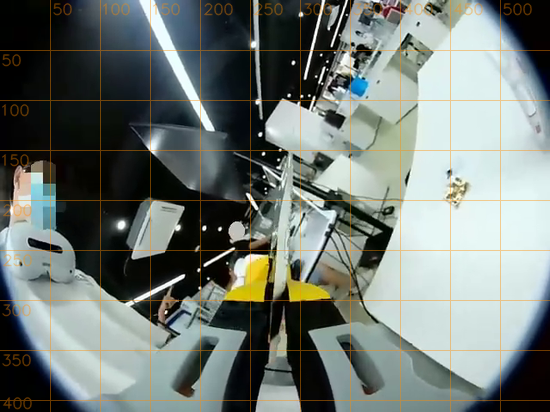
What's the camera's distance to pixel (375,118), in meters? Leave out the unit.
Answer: 3.17
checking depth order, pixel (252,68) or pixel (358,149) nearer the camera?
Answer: pixel (252,68)
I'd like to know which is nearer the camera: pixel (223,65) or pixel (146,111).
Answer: pixel (146,111)
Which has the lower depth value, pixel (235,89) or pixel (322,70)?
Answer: pixel (235,89)
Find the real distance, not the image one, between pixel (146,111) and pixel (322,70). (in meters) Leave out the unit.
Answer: 5.71
